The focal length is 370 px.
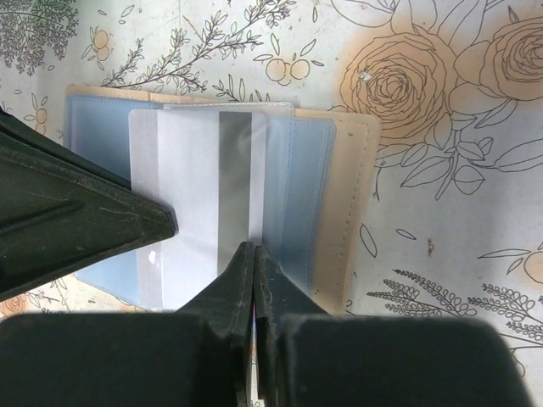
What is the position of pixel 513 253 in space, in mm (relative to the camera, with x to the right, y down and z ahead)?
(80, 16, 123)

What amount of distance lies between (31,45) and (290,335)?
256mm

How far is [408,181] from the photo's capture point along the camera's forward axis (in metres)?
0.135

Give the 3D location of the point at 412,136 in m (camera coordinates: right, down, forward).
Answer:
(0.051, -0.024, 0.134)

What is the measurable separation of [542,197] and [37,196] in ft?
0.567

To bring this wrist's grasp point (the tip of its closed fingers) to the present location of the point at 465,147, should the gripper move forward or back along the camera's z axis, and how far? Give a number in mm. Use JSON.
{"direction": "back", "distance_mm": 21}

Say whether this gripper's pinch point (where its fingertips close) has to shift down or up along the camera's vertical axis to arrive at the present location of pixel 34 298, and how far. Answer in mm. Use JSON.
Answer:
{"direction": "down", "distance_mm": 39}

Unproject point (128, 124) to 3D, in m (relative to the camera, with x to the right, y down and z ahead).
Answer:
(-0.069, -0.038, 0.174)

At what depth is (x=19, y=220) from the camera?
0.129 metres

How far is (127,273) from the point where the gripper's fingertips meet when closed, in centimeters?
7.3

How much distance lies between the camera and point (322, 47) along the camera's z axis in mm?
146

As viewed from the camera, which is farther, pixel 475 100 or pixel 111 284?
pixel 111 284

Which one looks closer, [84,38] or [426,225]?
[426,225]

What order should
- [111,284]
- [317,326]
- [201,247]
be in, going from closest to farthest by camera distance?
[317,326]
[201,247]
[111,284]

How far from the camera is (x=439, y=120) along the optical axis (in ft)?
0.429

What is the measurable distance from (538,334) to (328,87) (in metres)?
0.112

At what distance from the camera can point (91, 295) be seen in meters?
0.199

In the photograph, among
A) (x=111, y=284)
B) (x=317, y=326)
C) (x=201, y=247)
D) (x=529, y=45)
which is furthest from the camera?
(x=111, y=284)

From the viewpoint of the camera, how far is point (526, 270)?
0.122 metres

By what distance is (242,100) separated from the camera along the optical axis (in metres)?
0.160

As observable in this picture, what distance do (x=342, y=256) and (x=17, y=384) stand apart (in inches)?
4.88

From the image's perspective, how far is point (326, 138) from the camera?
14.3 cm

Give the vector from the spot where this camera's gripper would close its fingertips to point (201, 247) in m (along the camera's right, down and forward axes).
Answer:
(-0.023, -0.001, 0.006)

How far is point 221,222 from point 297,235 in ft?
0.103

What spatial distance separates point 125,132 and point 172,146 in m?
0.038

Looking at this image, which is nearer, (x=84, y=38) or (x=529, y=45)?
(x=529, y=45)

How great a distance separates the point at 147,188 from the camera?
0.521ft
